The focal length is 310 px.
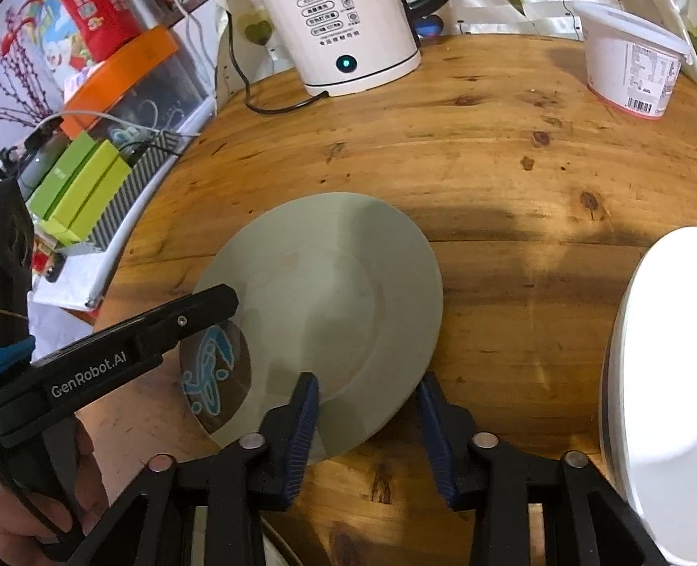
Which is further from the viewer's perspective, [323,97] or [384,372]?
[323,97]

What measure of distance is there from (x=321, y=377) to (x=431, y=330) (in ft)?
0.179

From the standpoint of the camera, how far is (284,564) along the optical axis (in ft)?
0.299

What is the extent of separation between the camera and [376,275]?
0.148 meters

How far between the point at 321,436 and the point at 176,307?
0.090 m

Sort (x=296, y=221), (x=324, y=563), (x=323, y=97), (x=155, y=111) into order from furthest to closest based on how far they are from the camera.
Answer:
1. (x=155, y=111)
2. (x=323, y=97)
3. (x=296, y=221)
4. (x=324, y=563)

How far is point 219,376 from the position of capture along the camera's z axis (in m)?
0.151

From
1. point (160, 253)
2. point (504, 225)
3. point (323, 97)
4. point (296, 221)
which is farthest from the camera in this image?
point (323, 97)

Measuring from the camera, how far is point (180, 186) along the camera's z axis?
0.321 m

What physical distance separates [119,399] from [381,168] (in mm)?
275

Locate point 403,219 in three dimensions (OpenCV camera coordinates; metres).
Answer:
(0.027, -0.031, 0.150)

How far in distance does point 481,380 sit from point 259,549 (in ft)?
0.350

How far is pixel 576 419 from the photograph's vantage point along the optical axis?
95 mm

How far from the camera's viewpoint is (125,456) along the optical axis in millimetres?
167

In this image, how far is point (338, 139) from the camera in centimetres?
24.4

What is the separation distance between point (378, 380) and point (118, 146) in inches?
22.02

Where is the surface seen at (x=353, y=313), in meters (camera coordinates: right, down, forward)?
(0.002, 0.015, 0.148)

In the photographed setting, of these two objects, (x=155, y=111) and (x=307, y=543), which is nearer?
(x=307, y=543)

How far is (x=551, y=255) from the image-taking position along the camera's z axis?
13.4 cm

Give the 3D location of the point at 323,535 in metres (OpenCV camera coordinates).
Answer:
(-0.013, 0.113, 0.107)

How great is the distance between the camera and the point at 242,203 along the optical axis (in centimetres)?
24.5

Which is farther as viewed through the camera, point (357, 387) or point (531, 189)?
point (531, 189)

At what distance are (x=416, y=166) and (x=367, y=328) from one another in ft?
0.389
